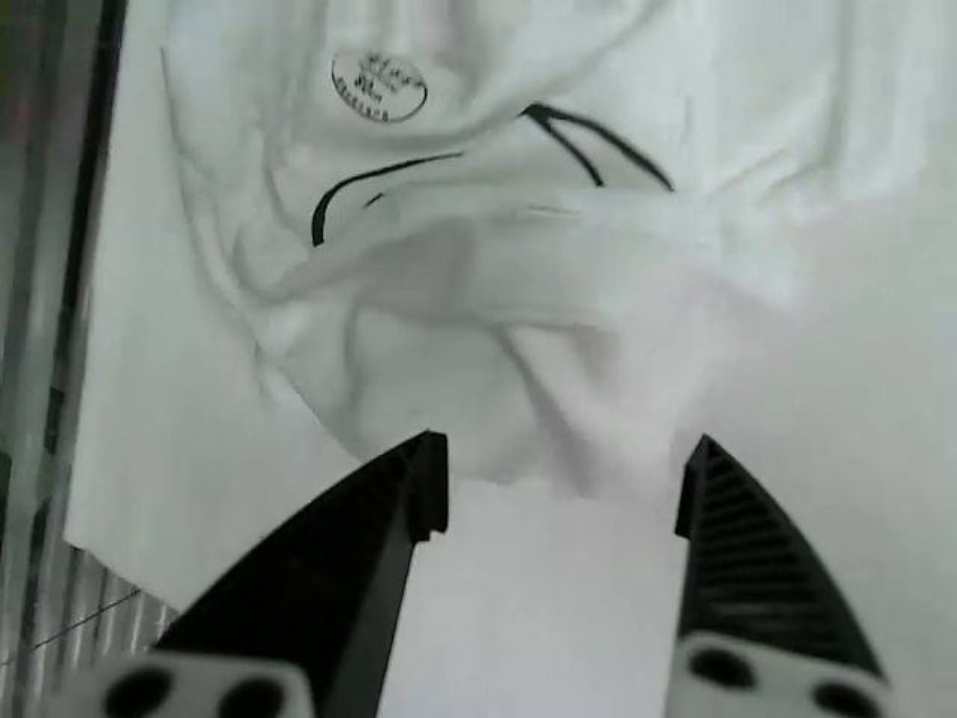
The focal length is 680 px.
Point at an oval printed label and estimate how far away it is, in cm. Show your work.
Pixel: (377, 84)
Opposite edges: (330, 80), (426, 97)
Span in the image = √((426 − 330)² + (97 − 80)²) = 97 px
True span ≈ 2.8 cm
Depth = focal length × true span / span in the image = 680 × 2.8 / 97 = 19.6 cm
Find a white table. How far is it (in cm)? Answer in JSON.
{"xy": [838, 449], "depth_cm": 16.9}
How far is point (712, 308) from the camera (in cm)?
17.1
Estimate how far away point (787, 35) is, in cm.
15.8
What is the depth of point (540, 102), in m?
0.177
